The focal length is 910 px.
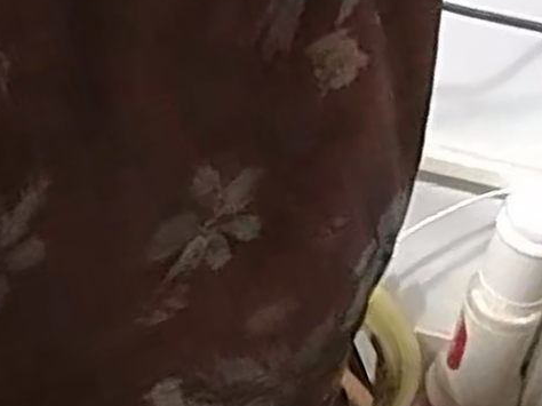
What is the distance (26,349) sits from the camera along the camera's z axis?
0.785 ft

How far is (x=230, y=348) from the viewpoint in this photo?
251mm

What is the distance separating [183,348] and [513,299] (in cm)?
77.1

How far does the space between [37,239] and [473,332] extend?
0.85 metres

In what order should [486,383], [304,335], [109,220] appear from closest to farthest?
[109,220] < [304,335] < [486,383]

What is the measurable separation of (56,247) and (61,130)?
3.4 cm

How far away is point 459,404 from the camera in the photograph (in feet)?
3.53

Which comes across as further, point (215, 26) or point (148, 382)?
point (148, 382)

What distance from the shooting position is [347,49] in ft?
0.66

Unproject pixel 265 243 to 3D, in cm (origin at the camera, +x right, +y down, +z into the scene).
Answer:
(-0.1, 1.0, 23.6)

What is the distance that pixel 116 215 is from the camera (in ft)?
0.72

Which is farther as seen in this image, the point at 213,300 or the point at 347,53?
the point at 213,300

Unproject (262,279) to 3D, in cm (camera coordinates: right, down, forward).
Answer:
(-0.2, 2.0, 24.0)

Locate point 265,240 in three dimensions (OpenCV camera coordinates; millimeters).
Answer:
(-1, 10, 236)

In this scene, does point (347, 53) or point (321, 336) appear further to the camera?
point (321, 336)

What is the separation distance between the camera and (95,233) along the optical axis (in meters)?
0.22

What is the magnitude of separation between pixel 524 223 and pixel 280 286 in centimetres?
72.9

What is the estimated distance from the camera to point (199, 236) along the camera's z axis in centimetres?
23.6

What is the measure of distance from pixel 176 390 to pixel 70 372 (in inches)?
1.19

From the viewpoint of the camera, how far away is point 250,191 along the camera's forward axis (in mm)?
231

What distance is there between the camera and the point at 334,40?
0.656 ft

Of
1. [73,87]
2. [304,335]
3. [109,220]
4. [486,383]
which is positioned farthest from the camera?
[486,383]
